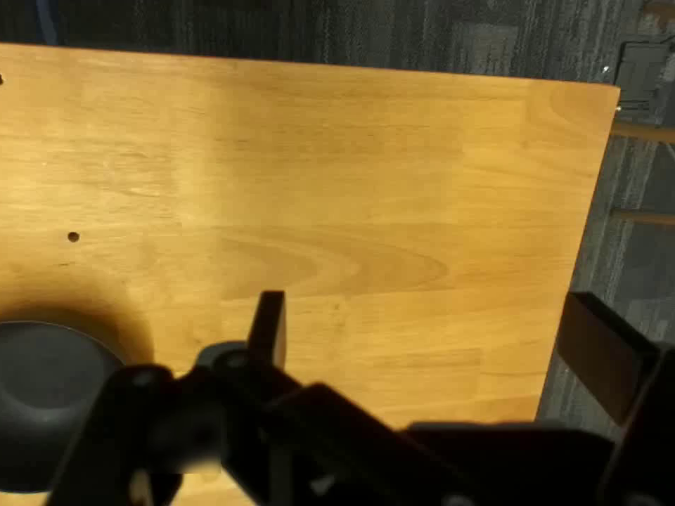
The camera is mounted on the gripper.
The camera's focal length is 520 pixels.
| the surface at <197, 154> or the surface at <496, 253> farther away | The surface at <496, 253>. |
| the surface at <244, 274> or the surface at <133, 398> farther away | The surface at <244, 274>. |
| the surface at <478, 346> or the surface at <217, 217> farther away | The surface at <478, 346>. |
